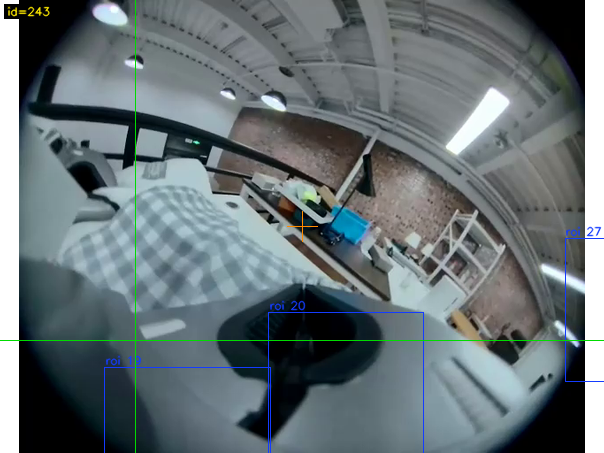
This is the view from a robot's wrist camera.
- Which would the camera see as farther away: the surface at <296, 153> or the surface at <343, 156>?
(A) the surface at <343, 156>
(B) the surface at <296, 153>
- (B) the surface at <296, 153>
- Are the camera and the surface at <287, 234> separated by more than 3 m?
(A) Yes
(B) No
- (B) No
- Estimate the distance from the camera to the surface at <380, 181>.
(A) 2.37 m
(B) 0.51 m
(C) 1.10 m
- (A) 2.37 m
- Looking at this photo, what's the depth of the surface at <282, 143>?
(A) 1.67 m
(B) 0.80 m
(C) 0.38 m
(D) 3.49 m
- (D) 3.49 m
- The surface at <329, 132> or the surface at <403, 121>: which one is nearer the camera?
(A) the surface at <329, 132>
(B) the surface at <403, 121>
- (B) the surface at <403, 121>
